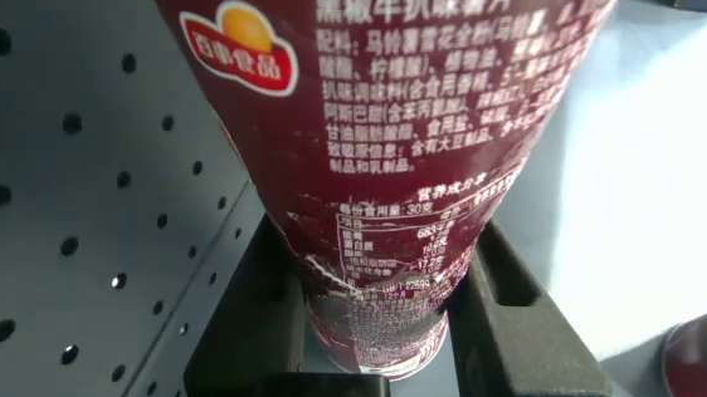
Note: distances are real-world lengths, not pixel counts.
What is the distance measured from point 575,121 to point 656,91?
0.070 meters

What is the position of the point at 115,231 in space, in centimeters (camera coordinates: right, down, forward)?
(-7.0, 1.0, 11.8)

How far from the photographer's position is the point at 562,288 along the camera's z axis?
201 mm

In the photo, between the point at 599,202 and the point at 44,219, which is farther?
the point at 599,202

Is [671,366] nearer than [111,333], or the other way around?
[111,333]

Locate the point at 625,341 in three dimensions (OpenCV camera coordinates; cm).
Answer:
(12.2, 6.4, 18.6)

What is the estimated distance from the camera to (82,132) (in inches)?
3.95

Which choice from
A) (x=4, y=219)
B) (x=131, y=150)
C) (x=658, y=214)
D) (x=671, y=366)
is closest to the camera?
(x=4, y=219)

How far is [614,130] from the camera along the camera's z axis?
26.6 cm

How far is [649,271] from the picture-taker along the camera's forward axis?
0.206 metres

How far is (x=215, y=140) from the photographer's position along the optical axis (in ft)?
0.506

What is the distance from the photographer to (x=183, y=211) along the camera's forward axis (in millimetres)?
146

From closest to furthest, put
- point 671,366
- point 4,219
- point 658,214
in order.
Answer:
point 4,219, point 671,366, point 658,214

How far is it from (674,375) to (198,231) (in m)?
0.207

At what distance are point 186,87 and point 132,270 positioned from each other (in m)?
0.062

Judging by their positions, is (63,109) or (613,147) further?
(613,147)

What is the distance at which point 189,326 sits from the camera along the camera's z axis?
0.166 m

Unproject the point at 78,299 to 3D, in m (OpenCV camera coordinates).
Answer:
(-0.077, 0.028, 0.111)

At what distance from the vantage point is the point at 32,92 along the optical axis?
8.6 centimetres

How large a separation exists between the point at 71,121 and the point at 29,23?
0.90 inches

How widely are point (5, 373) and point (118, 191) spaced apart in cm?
5.2

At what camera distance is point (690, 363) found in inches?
6.83
